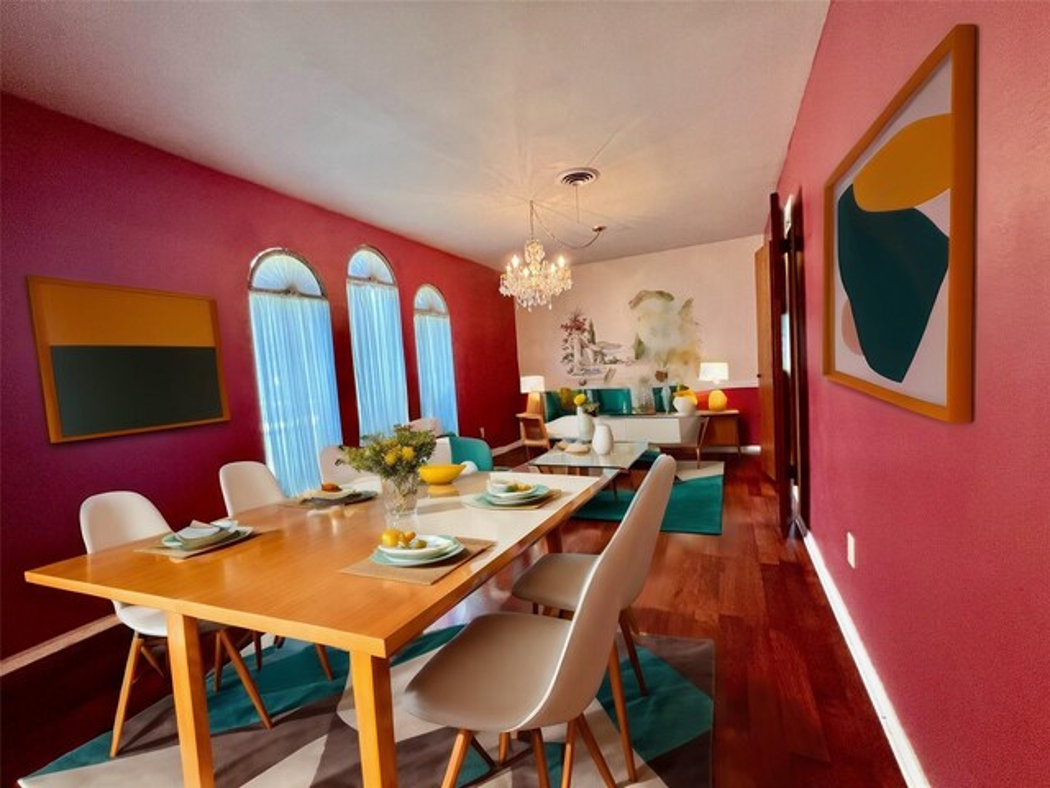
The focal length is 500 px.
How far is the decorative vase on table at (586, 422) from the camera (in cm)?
425.4
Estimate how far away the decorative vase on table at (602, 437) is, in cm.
385.7
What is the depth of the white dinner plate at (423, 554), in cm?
129.6
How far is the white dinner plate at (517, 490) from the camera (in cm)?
181.8
